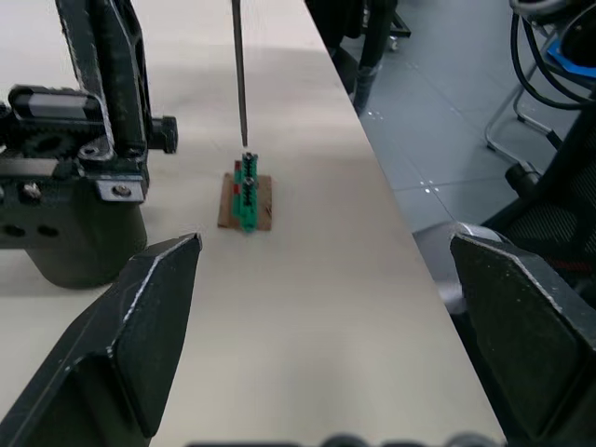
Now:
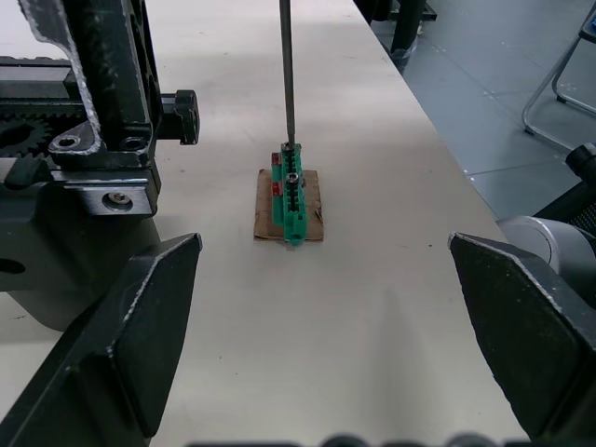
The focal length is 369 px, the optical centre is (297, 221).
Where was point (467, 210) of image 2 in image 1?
[385, 211]
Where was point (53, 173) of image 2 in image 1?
[78, 170]
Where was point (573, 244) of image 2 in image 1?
hidden
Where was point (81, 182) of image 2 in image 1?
[98, 177]
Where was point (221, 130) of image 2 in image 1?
[193, 139]
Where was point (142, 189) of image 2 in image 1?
[138, 184]
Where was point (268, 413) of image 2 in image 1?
[220, 348]
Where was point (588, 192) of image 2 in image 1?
[522, 205]
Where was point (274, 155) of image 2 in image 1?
[236, 162]
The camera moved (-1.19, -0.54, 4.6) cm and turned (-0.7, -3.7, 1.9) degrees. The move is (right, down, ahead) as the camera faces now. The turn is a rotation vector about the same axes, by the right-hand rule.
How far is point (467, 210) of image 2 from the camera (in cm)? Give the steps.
Match in image 1: (385, 211)
Lens distortion: small
With the camera's turn undone = (385, 211) rotated by (0.7, 3.7, -1.9) degrees = (410, 203)
Parallax in x = 410 - 467 = -57 px
Pixels from centre = 410 - 297 = 113 px
Depth = (focal length * move right - pixels from centre * move ahead) / parallax = (369 * (-1.19) - 113 * 4.6) / (-57) = (-439.11 - 519.8) / (-57) = -958.91 / (-57) = 16.8 cm
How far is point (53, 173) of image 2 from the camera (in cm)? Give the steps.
Match in image 1: (78, 170)
Lens distortion: small
With the camera's turn undone = (78, 170) rotated by (0.7, 3.7, -1.9) degrees = (107, 174)
Parallax in x = 107 - 53 = 54 px
Pixels from centre = 107 - 297 = -190 px
Depth = (focal length * move right - pixels from centre * move ahead) / parallax = (369 * (-1.19) - (-190) * 4.6) / 54 = (-439.11 - (-874)) / 54 = 434.89 / 54 = 8.1 cm
